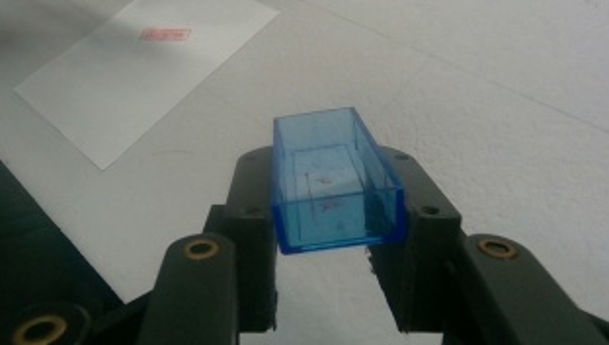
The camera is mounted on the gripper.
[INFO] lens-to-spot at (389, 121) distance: 219mm
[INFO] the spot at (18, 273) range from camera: 209mm
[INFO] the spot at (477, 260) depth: 70mm
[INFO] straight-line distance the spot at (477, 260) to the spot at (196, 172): 170mm
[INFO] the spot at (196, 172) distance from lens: 217mm
